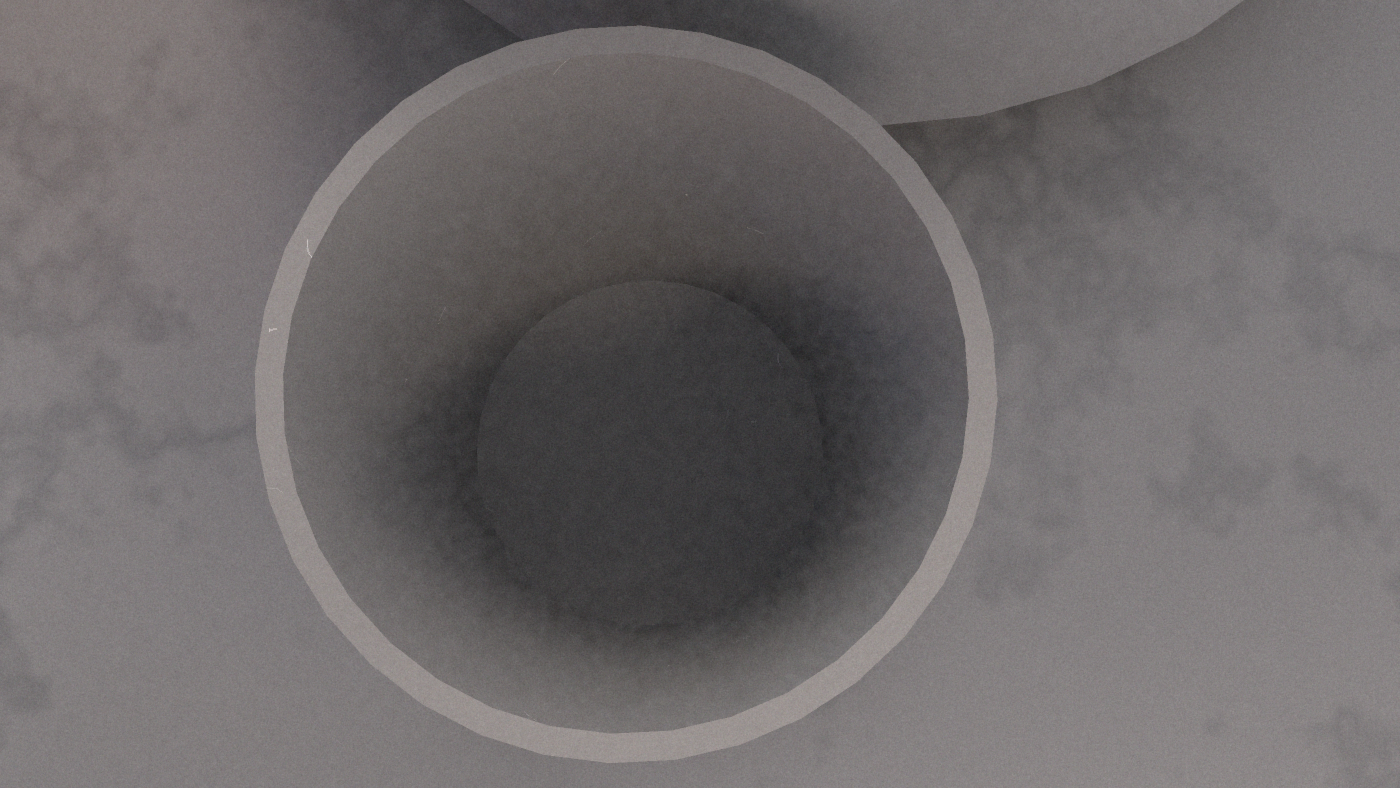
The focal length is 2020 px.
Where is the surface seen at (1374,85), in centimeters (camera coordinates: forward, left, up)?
(29.5, -9.8, 4.5)

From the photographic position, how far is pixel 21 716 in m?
0.29

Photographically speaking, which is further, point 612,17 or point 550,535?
point 550,535

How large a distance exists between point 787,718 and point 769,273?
78mm

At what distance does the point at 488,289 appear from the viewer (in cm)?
26.6

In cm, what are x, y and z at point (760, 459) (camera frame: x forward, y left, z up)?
(28.5, -0.9, -0.9)

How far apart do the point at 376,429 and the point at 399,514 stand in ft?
0.04

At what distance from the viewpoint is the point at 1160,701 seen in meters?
0.28

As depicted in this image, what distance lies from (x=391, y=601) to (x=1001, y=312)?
0.11 meters

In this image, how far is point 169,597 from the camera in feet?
0.94

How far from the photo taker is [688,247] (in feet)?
0.90

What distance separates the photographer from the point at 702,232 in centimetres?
26.7

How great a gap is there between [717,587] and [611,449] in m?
0.02

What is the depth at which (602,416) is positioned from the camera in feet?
0.94

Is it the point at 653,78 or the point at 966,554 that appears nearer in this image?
the point at 653,78

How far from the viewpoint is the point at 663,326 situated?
11.32 inches

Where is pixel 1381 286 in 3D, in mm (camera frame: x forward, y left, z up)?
(291, -98, 15)

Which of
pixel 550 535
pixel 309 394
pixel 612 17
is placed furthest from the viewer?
pixel 550 535

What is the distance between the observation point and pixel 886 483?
0.24 meters

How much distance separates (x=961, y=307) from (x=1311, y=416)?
0.317 ft

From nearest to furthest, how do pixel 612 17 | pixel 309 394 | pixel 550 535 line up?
pixel 309 394, pixel 612 17, pixel 550 535

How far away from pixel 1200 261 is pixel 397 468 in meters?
0.12
